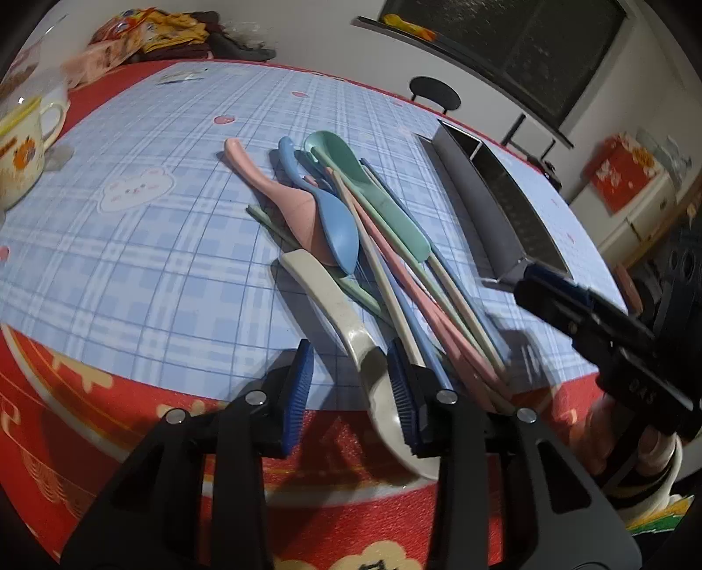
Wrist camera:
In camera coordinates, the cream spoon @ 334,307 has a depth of 13 centimetres.
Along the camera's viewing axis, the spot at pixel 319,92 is 37 centimetres out.
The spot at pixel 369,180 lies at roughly 20 centimetres from the camera.
